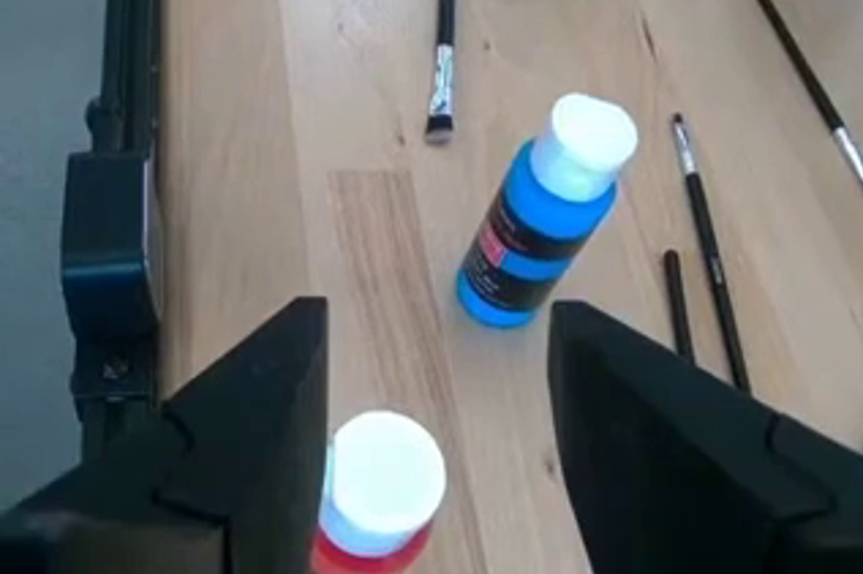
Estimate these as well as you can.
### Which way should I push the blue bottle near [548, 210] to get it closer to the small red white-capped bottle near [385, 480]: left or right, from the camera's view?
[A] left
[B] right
[A] left

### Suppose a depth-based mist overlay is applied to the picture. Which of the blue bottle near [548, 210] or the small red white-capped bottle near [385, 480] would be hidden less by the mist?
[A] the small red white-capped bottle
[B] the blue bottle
[A] the small red white-capped bottle

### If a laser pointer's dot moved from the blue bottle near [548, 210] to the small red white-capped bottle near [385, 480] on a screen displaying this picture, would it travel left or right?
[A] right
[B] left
[B] left

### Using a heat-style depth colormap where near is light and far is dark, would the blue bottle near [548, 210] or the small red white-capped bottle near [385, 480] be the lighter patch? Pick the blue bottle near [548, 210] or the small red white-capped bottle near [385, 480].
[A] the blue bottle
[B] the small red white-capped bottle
[B] the small red white-capped bottle

